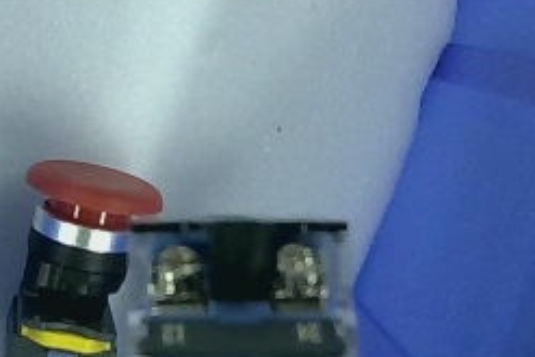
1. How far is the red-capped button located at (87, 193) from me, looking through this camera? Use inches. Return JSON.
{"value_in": 10.7}
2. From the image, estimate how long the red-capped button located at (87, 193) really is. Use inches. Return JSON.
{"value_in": 1.5}
